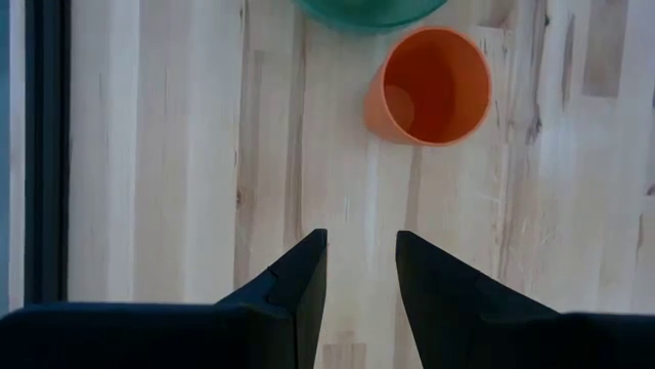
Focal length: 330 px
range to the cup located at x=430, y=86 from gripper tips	22.0 cm.
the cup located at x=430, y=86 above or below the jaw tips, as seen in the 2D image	Above.
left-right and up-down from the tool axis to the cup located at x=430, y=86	7.5 cm to the right, then 4.0 cm up.
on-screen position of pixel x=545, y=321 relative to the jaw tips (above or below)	Below.
